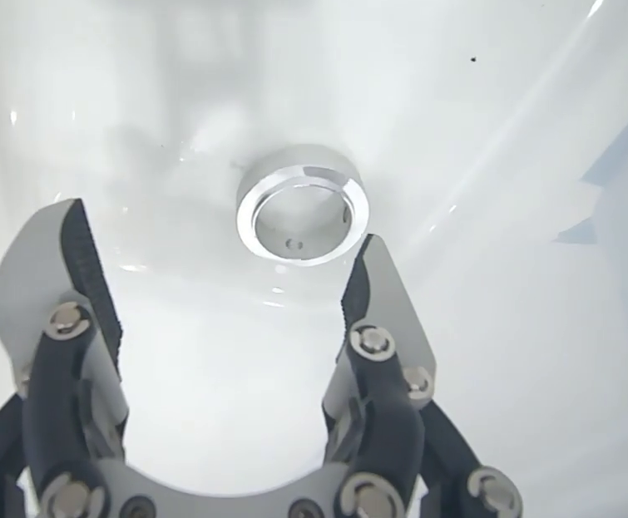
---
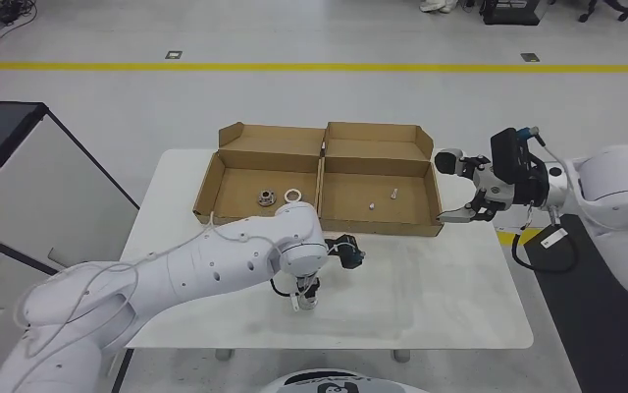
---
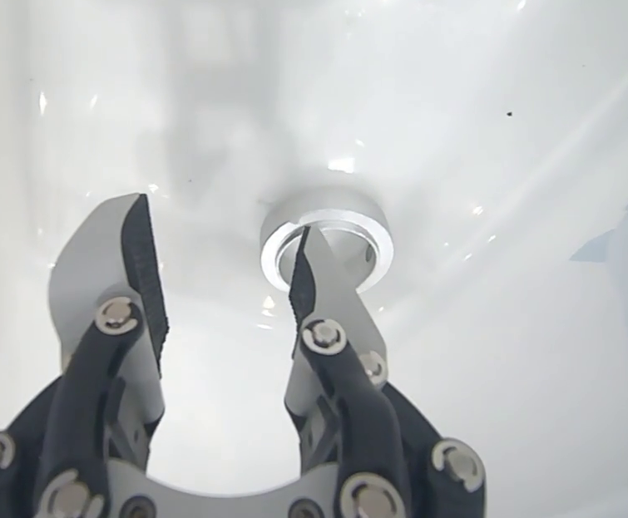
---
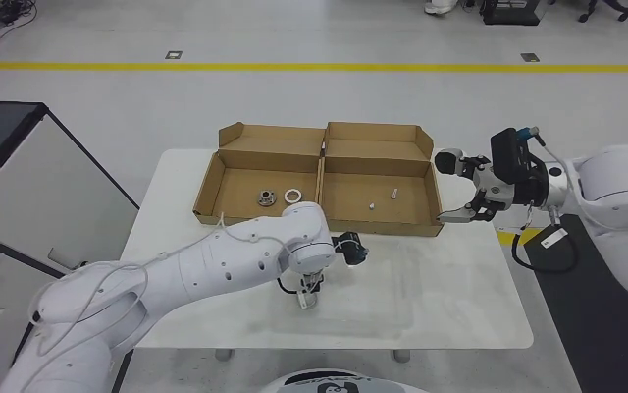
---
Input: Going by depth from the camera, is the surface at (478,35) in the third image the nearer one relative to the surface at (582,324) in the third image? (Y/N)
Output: Y
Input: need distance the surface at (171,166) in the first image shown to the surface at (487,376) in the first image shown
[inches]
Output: 9.5
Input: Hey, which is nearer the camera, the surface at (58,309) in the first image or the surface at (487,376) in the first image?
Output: surface at (58,309) in the first image
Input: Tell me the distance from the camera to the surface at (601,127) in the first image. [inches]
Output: 6.2
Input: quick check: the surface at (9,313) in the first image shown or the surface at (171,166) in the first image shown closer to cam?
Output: surface at (9,313) in the first image shown
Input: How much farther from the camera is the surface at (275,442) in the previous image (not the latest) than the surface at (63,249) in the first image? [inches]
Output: 8.9
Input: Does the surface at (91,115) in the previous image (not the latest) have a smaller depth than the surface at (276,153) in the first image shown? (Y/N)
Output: Y
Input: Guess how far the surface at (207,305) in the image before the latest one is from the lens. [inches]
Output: 7.4
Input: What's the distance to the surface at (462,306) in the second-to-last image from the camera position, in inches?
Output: 7.9
